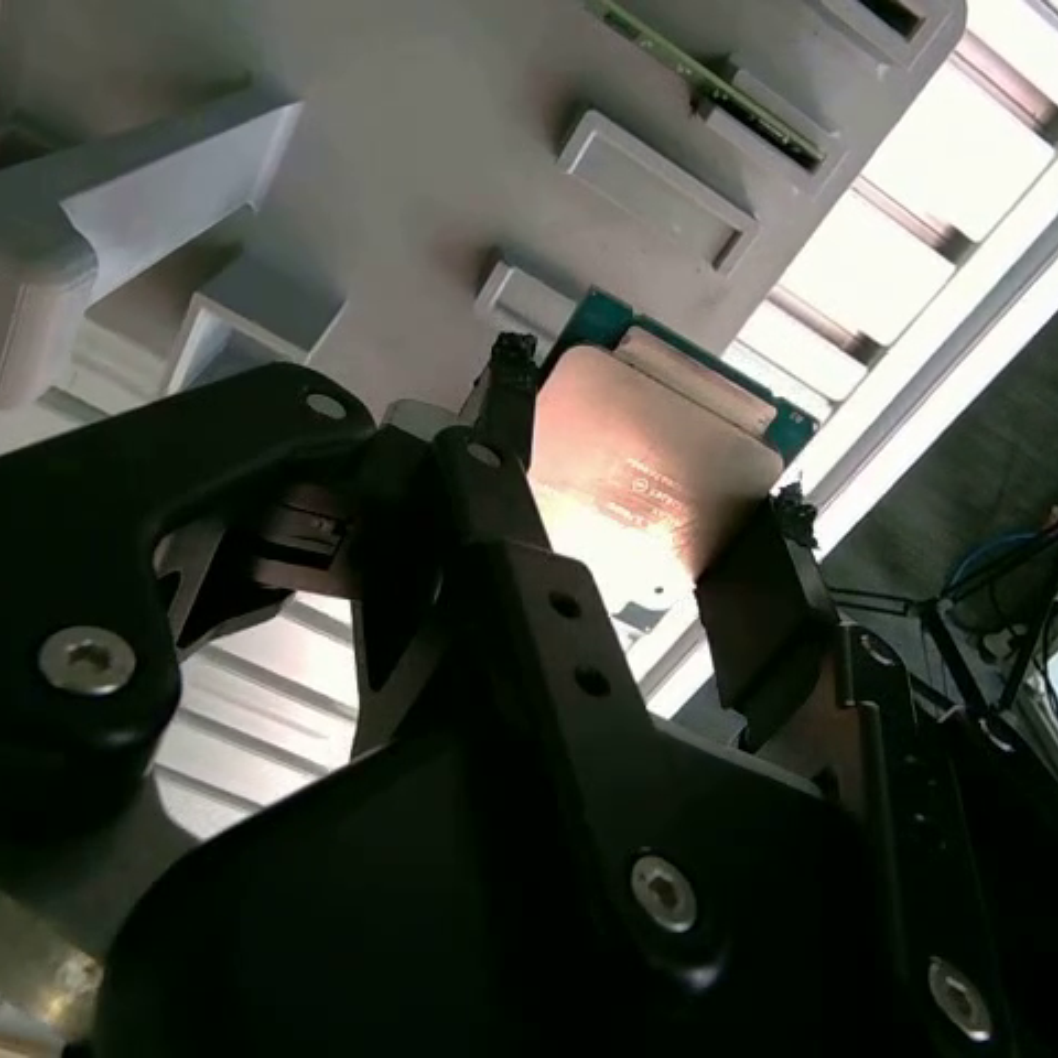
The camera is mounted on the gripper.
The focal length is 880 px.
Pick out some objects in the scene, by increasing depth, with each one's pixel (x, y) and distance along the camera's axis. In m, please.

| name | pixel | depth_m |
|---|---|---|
| green circuit board | [600, 318] | 0.133 |
| green circuit board | [702, 80] | 0.221 |

